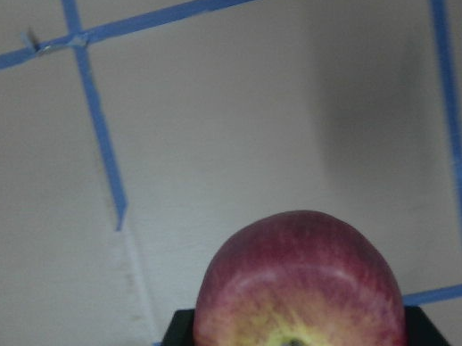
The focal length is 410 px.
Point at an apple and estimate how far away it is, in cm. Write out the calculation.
Location: (300, 308)
Edges: (197, 299), (401, 299)
Span in the image = 401 - 197 = 204 px
Real span: about 6.8 cm
Distance = focal length * real span / span in the image = 410 * 6.8 / 204 = 13.7 cm
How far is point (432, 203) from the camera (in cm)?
31.9
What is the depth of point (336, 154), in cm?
31.5
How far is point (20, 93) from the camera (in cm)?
31.6
